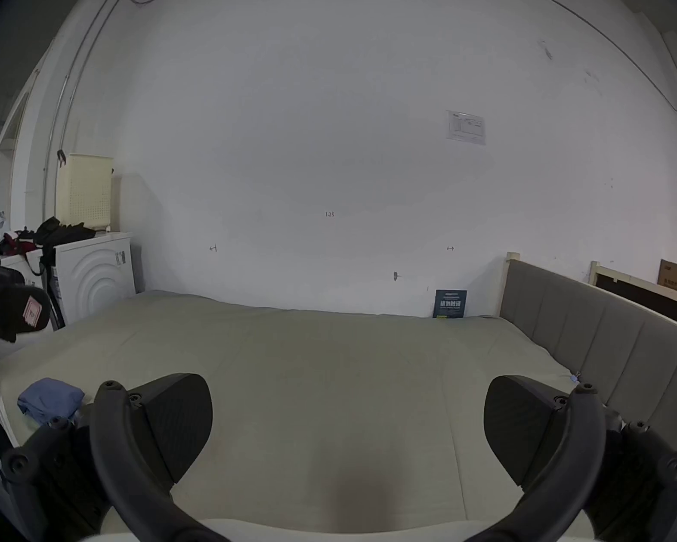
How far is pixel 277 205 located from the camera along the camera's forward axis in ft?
3.80

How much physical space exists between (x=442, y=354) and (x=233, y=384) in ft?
2.20

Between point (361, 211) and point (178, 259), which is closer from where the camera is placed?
point (361, 211)

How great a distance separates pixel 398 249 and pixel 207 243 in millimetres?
1025

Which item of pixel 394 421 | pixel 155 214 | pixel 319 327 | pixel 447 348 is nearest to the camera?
pixel 394 421

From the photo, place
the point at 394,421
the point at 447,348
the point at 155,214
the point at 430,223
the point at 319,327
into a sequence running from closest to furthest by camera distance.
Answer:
the point at 394,421 < the point at 447,348 < the point at 319,327 < the point at 430,223 < the point at 155,214

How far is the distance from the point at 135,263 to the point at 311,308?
4.236 feet

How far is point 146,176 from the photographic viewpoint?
1.19 metres

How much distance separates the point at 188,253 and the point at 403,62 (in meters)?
1.59

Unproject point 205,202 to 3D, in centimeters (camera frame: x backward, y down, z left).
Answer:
(-119.0, -36.9, 74.0)

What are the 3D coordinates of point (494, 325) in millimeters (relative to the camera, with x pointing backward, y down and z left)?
(-962, 257, -714)

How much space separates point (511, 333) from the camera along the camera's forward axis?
85.0cm

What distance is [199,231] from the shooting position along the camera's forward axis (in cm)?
122.8

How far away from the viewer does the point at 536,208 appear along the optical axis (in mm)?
1021

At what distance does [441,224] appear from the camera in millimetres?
1106

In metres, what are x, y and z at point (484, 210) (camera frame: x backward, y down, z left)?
(-1.063, -0.302, -0.737)

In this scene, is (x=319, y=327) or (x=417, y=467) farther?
(x=319, y=327)

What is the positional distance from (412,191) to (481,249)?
0.47 meters

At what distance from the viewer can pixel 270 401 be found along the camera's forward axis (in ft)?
1.77

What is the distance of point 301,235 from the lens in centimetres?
117.8

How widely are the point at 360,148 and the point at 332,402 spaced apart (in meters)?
1.05

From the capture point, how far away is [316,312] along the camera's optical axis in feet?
3.77

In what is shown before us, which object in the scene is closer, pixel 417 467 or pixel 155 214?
pixel 417 467
